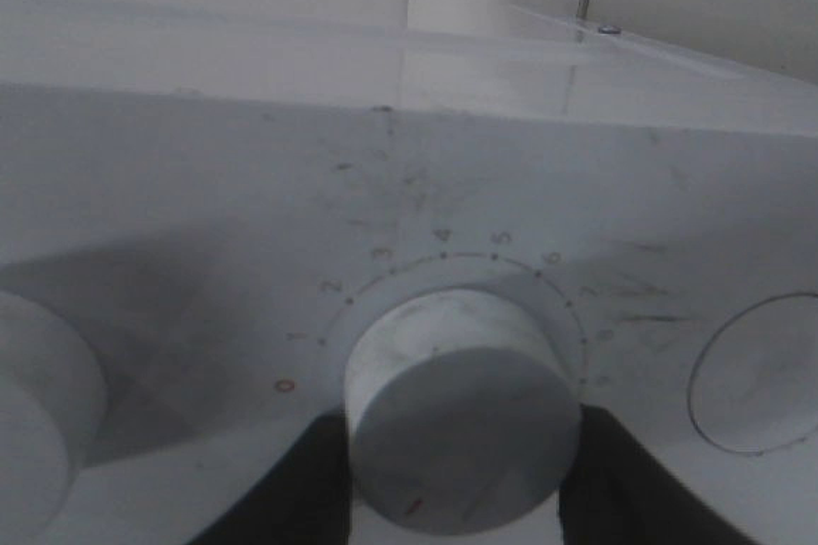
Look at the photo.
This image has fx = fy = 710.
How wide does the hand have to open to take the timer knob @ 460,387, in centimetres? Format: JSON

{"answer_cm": 3}

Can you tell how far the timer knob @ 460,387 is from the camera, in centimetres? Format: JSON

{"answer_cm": 10}

